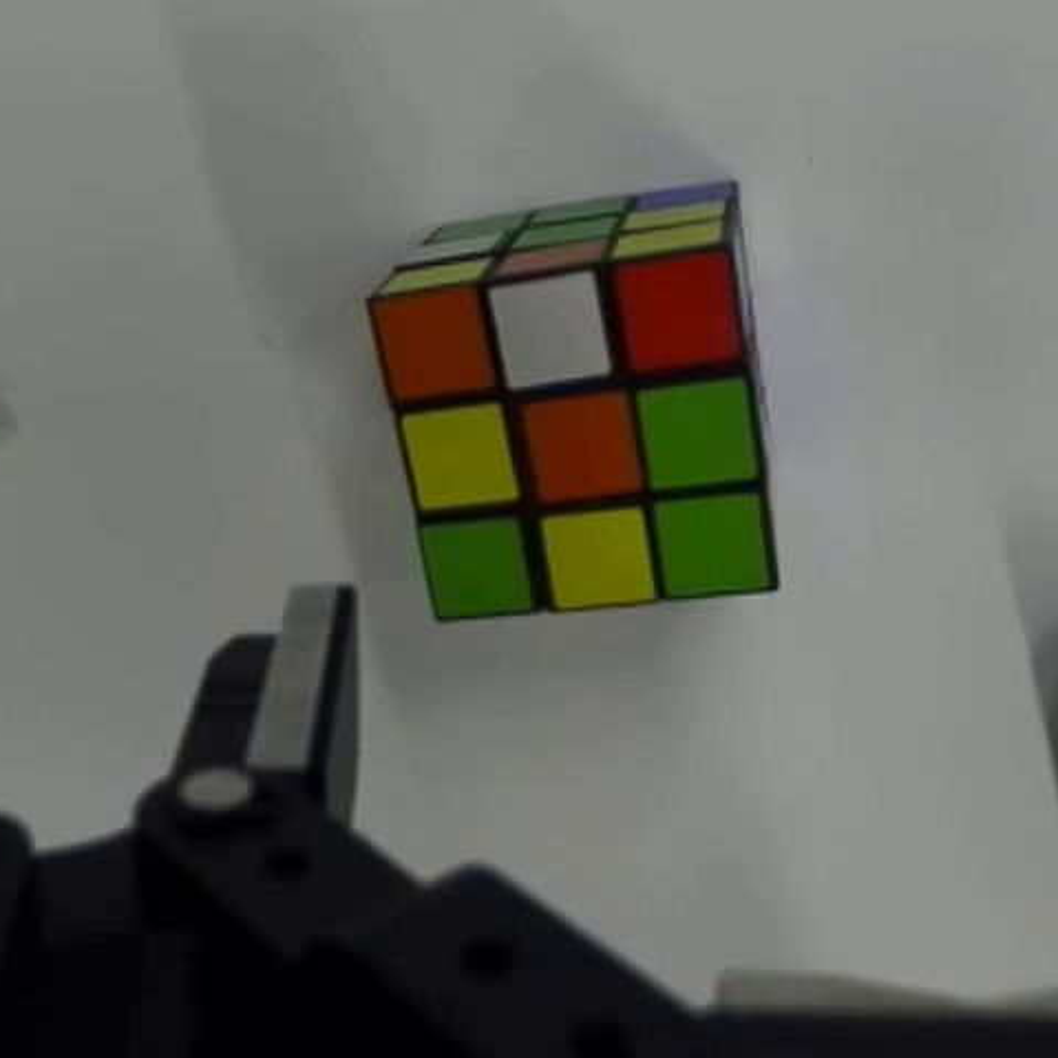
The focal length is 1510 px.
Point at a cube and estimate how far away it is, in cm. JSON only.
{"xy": [562, 312], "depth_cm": 21.6}
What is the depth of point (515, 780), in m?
0.310
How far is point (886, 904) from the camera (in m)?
0.302
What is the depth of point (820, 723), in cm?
29.1
